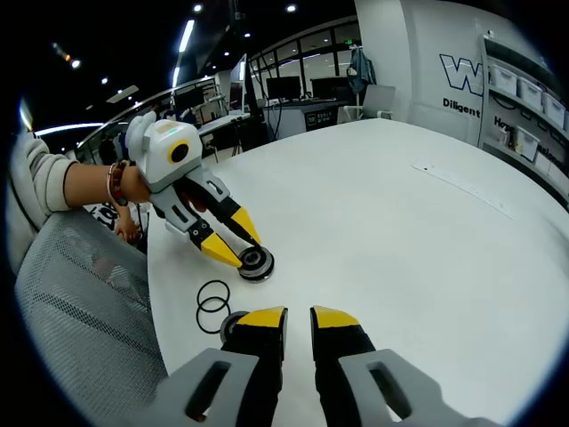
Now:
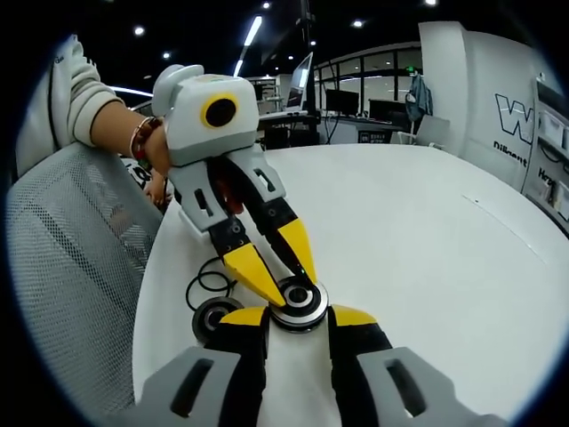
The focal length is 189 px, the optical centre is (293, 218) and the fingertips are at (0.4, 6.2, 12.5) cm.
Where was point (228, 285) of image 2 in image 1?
[225, 302]
